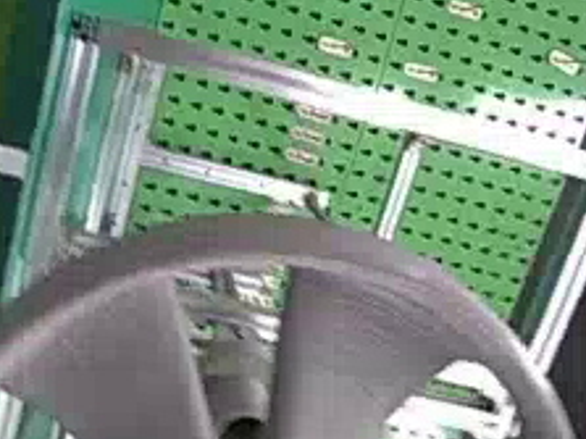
the depth at the point at x=122, y=201?
Answer:
121.3 centimetres.
Which object, the point at x=143, y=101 or the point at x=9, y=59, has more distance to the camera?
Answer:
The point at x=143, y=101.
Can you tell how far the point at x=59, y=356 is from the camera?
Answer:
22.0 centimetres.
What's the straight distance from the point at x=9, y=59 over to the point at x=193, y=240?
Answer:
23.2 centimetres.
Given the point at x=461, y=1 and the point at x=193, y=240, return the one closer to the camera.
Answer:
The point at x=193, y=240.
